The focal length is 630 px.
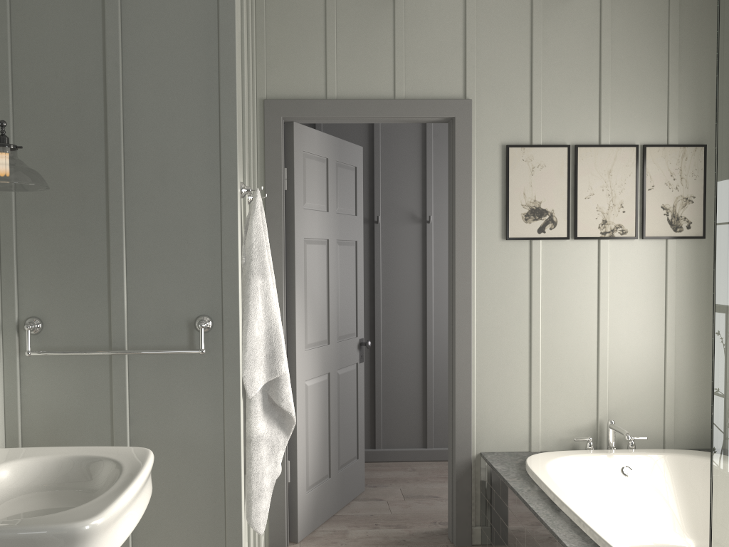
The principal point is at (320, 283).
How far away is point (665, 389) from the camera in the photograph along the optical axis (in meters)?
3.14

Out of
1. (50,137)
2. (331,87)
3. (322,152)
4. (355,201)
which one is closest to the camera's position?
(50,137)

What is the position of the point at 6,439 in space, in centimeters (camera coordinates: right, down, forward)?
(-101, 50, 203)

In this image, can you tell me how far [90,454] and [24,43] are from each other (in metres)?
1.30

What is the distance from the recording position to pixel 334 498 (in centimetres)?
351

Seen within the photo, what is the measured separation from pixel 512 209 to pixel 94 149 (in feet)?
6.47

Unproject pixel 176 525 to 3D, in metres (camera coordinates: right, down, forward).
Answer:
(-0.47, 0.80, 2.07)

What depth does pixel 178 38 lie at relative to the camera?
6.58 ft

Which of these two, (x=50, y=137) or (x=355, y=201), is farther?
(x=355, y=201)

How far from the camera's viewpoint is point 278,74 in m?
3.03

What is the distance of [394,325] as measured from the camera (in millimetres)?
4409

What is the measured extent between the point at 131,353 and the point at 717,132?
169 cm

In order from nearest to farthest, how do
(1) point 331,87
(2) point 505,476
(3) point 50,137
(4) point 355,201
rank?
(3) point 50,137 < (2) point 505,476 < (1) point 331,87 < (4) point 355,201

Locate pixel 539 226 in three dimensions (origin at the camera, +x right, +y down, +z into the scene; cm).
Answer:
(107, -28, 308)

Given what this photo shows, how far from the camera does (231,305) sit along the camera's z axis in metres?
2.04

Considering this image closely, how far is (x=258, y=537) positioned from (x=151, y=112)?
6.28ft

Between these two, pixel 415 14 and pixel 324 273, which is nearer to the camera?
pixel 415 14

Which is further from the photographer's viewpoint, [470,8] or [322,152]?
[322,152]

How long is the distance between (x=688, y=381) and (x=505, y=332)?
958mm

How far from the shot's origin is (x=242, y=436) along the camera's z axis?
208cm

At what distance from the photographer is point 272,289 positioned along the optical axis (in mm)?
2166

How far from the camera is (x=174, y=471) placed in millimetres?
2058

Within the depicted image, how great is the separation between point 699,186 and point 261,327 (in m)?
2.36
